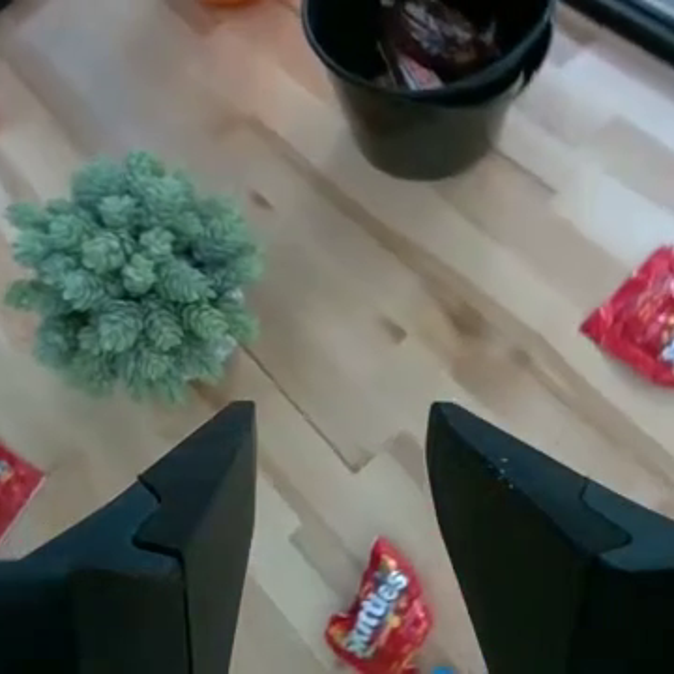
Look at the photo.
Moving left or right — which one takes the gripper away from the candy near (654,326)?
left

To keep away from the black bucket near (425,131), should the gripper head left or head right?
left

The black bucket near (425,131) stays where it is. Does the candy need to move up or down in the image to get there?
up

